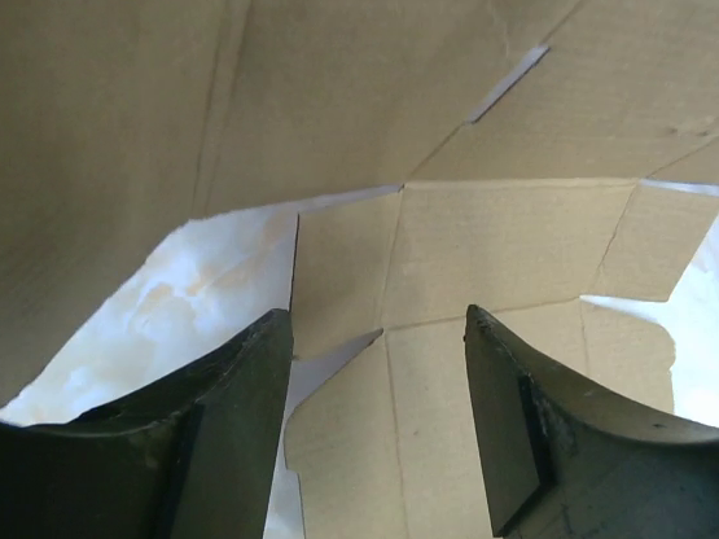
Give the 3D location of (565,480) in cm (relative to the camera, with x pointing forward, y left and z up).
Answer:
(6.9, -2.8, -2.9)

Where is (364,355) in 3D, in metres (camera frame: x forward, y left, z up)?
(0.204, -0.002, -0.034)

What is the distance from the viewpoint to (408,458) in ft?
0.68

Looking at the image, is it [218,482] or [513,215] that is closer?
[218,482]

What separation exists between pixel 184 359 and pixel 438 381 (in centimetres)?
10.0

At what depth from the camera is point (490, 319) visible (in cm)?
13.1

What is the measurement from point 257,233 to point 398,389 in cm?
8.4

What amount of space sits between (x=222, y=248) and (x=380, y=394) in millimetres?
85

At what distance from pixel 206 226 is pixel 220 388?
4.47 inches

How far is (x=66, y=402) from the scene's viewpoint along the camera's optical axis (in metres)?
0.18

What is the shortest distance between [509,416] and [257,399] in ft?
0.17

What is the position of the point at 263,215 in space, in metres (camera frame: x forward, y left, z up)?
(0.196, 0.037, 0.021)

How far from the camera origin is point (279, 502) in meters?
0.19

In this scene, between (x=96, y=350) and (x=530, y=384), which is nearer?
(x=530, y=384)

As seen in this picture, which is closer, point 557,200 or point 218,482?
point 218,482

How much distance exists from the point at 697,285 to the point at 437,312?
0.14m

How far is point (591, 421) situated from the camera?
0.222ft

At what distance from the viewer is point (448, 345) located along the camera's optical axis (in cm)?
21.3

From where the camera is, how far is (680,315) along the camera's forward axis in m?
0.24

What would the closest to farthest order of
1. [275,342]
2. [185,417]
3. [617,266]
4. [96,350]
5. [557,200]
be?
[185,417], [275,342], [96,350], [557,200], [617,266]

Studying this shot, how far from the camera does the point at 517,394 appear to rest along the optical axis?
0.09 metres

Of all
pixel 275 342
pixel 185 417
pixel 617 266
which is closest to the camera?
pixel 185 417

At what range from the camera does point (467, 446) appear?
0.21 meters
